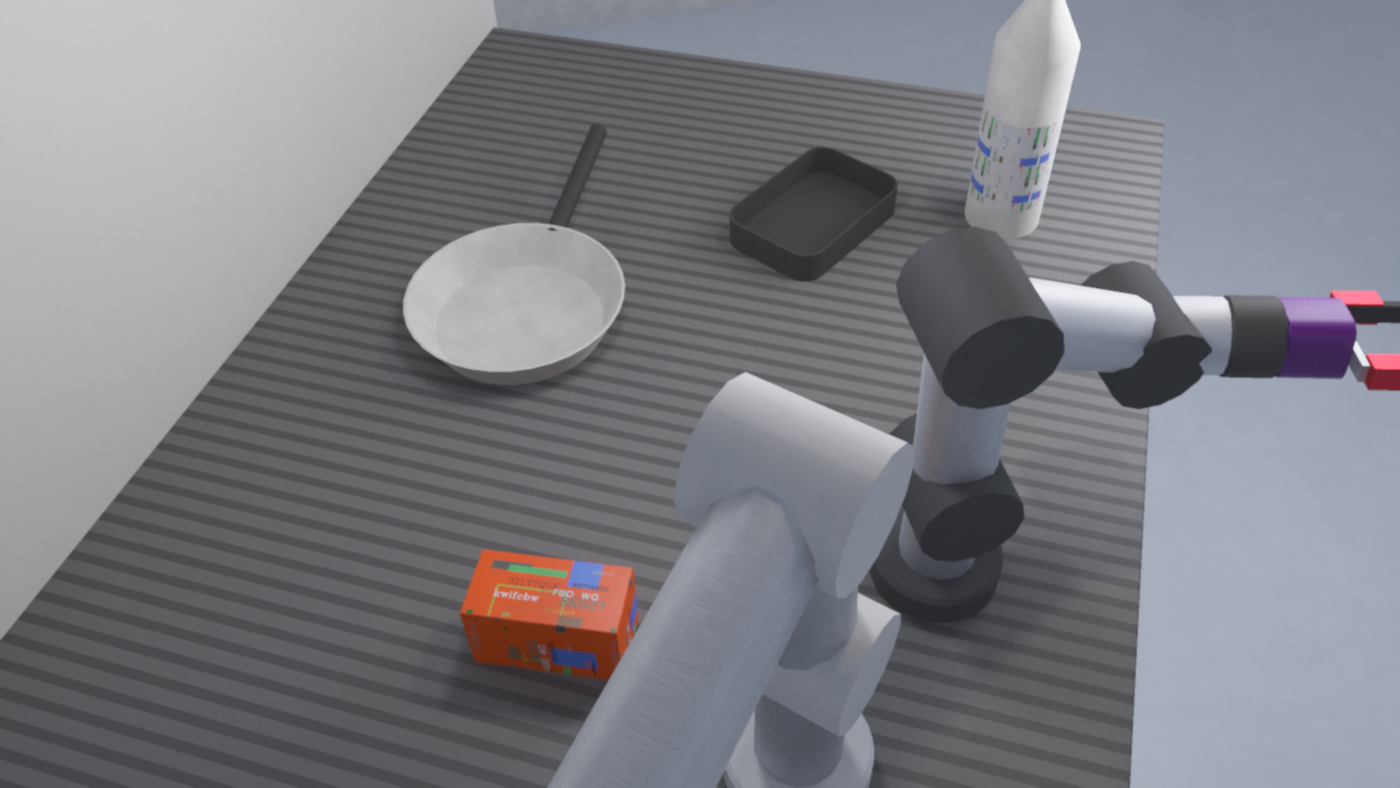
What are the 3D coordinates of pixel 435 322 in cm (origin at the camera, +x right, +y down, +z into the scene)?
(-29.4, -7.9, 129.8)

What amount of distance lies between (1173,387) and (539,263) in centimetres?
70.7

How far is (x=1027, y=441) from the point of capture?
1.166m

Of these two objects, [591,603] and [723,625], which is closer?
[723,625]

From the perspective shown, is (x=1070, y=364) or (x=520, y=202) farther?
(x=520, y=202)

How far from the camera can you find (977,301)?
0.784m

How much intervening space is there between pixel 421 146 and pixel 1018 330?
39.28 inches

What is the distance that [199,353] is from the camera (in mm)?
1227

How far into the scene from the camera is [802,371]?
4.068ft

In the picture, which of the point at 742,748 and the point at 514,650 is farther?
the point at 514,650

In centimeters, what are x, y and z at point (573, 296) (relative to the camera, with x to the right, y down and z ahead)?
(-14.3, -11.1, 132.4)

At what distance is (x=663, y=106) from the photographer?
1590mm

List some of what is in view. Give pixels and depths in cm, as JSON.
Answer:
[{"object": "pan", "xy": [519, 293], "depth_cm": 133.0}, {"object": "box", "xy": [550, 614], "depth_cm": 95.1}]

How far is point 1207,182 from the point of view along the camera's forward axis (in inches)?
103.25

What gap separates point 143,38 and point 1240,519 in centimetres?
178.0

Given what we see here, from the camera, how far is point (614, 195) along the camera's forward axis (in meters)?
1.457

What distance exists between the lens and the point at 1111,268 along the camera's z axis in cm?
102.2

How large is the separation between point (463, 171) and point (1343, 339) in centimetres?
102.0
